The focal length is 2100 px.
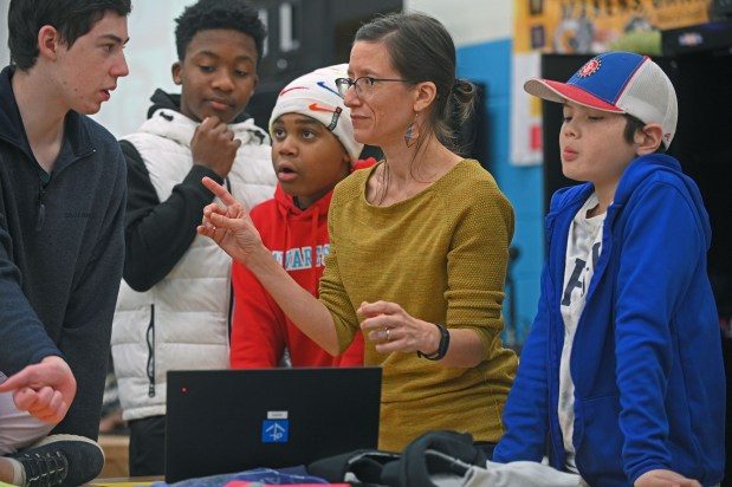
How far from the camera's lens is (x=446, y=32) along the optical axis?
4.07 m

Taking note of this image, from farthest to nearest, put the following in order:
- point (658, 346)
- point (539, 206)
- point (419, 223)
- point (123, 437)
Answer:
point (539, 206) > point (123, 437) > point (419, 223) > point (658, 346)

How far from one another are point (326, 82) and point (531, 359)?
114cm

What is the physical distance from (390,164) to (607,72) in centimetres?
65

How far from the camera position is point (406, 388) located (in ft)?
12.8

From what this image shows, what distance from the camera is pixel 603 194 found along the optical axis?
3.57 meters

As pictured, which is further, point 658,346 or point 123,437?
point 123,437

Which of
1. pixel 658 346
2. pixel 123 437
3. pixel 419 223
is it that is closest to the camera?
pixel 658 346

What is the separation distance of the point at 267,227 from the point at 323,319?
1.92 feet

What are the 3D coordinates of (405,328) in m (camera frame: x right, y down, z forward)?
(0.06, 0.14, 3.43)

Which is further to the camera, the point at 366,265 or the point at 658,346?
the point at 366,265

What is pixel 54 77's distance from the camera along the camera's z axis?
12.9 ft

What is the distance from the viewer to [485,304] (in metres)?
3.78

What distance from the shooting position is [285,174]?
4.48 metres

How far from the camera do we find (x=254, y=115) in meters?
7.04

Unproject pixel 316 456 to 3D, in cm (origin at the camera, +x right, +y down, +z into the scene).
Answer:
(-8, 35, 341)

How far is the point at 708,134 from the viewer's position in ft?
21.5

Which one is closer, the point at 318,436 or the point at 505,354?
the point at 318,436

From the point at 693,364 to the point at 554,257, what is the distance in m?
0.41

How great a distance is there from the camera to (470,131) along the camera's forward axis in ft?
14.9

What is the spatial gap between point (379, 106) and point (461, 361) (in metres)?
0.55

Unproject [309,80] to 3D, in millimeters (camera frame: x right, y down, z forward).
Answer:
(-123, -354, 4579)

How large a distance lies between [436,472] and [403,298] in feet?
2.62
